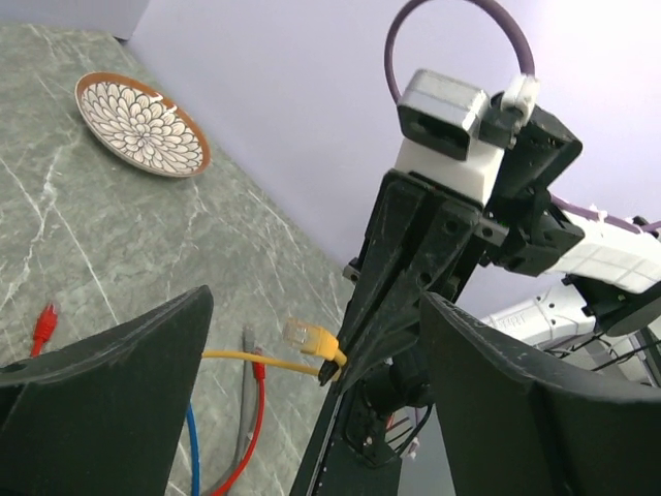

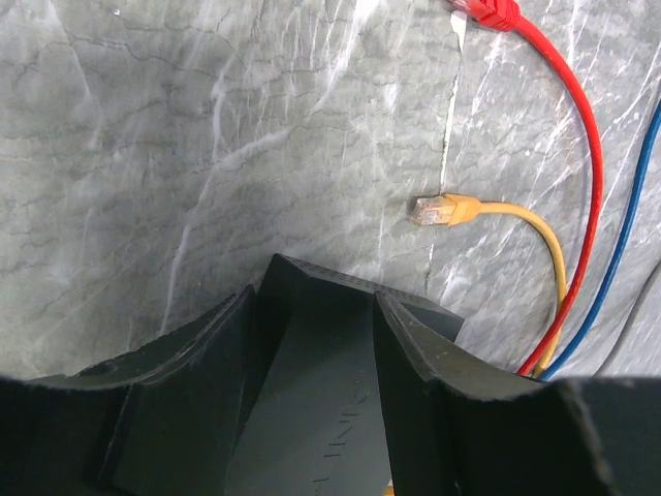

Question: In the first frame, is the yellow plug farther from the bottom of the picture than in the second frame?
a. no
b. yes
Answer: a

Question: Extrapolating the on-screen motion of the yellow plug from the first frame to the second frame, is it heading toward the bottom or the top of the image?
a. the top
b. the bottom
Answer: a

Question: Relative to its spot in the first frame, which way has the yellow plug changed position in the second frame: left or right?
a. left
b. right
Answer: b

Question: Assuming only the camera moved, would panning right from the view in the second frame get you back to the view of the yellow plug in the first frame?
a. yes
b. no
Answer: a

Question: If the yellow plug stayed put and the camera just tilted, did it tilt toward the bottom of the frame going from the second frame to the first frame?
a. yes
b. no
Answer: b

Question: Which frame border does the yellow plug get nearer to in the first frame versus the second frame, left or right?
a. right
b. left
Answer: b

